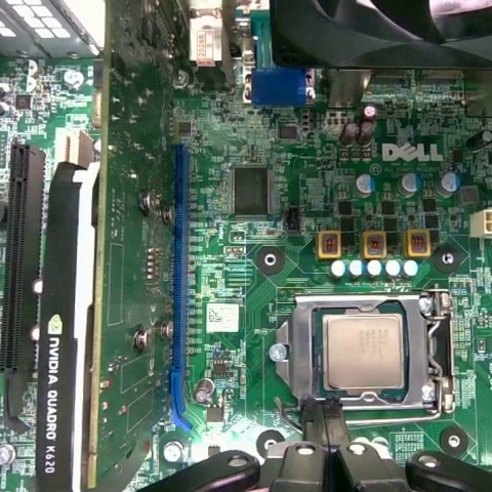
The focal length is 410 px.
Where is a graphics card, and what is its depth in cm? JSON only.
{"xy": [67, 308], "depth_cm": 9.7}
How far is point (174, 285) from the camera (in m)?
0.16
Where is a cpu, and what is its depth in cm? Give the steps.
Location: (365, 351)
Endpoints: (324, 353), (402, 351)
Size in pixels = √((402 - 324)² + (353 - 351)²) = 78 px
Physical size ≈ 3.1 cm
Depth = focal length · physical size / size in pixels = 410 · 3.1 / 78 = 16.3 cm
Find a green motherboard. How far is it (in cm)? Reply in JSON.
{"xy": [306, 219], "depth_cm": 17.3}
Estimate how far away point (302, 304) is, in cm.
16.6
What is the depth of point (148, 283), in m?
0.13
